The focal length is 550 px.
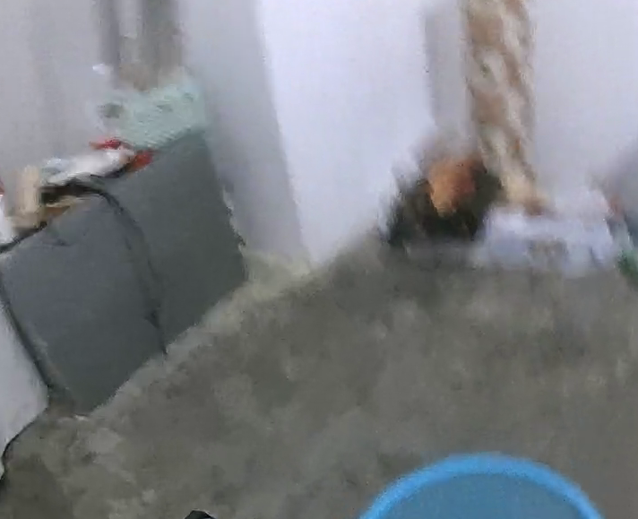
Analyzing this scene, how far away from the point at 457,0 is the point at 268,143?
790mm

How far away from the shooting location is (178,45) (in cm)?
142.6

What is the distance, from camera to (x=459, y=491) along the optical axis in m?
0.523

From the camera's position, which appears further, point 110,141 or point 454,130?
point 454,130

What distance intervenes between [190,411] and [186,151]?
0.573m

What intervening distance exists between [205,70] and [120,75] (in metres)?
0.237

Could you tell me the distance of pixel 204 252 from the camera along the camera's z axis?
4.272 feet

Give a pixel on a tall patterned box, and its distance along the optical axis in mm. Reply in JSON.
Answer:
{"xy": [498, 46], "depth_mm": 1179}

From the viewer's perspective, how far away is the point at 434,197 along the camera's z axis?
125.6 cm

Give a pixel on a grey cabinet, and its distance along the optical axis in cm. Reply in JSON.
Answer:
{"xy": [112, 279], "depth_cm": 112.9}

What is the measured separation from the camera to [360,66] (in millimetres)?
1393

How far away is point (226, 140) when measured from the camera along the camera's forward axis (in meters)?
1.434

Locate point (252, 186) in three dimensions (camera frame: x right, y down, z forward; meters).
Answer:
(-0.180, -0.194, 1.452)

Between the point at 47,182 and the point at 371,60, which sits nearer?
the point at 47,182

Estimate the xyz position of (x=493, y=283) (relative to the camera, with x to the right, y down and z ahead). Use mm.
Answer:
(391, 50, 1196)

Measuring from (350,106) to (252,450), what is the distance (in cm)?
89.3

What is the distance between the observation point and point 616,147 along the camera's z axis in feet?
4.223

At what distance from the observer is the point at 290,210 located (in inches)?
54.72

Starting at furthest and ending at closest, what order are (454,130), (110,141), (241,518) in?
(454,130) > (110,141) > (241,518)
